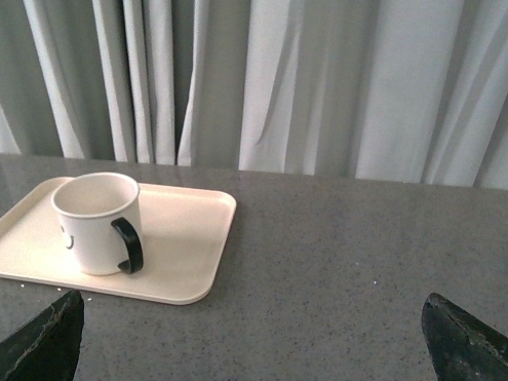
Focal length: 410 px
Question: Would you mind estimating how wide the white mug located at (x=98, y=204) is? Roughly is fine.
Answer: roughly 82 millimetres

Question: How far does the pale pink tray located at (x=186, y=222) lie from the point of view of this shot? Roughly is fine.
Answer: That's 560 millimetres.

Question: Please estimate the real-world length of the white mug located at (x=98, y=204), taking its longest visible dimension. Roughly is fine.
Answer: It measures roughly 120 millimetres.

